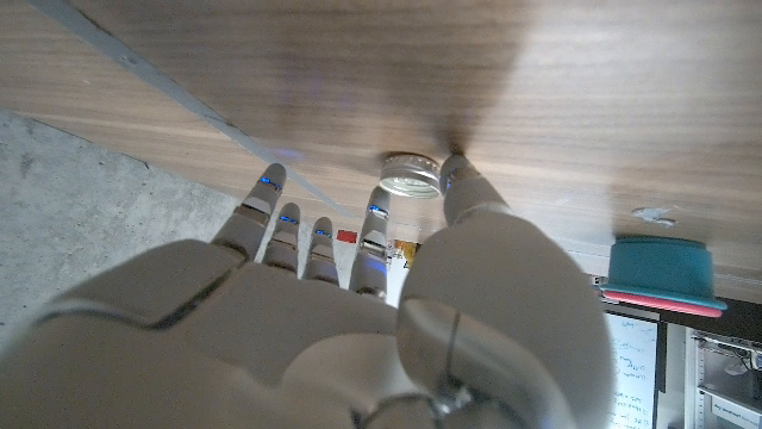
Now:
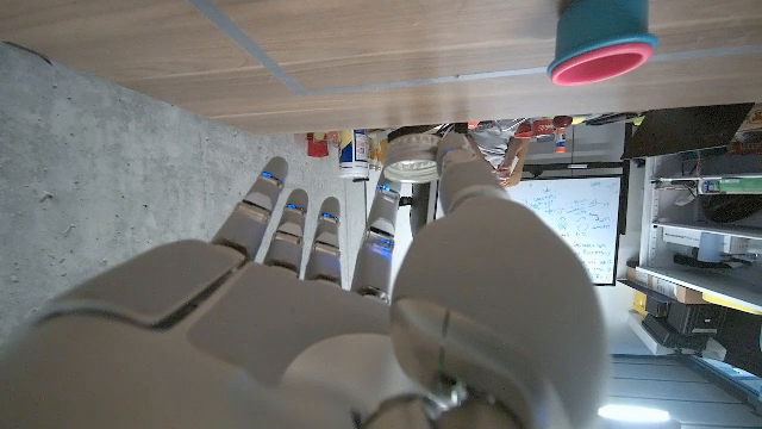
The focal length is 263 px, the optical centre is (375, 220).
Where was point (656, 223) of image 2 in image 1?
[703, 389]
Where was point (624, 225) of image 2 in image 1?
[664, 382]
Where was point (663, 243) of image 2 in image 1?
[713, 417]
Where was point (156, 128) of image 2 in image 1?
[213, 215]
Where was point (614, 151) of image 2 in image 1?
hidden
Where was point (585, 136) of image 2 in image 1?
hidden
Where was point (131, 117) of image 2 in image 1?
[195, 206]
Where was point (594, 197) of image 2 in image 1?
[627, 339]
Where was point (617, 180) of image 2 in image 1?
[653, 326]
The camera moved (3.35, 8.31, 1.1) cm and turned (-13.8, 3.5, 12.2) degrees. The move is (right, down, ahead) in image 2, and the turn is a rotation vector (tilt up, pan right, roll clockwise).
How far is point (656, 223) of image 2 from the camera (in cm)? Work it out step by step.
In image 1: (703, 389)
Lens distortion: small, but non-square pixels can throw off triangulation
Estimated depth ≈ 185.6 cm
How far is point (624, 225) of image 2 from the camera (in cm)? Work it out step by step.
In image 1: (664, 382)
Lens distortion: small, but non-square pixels can throw off triangulation
Estimated depth ≈ 186.5 cm
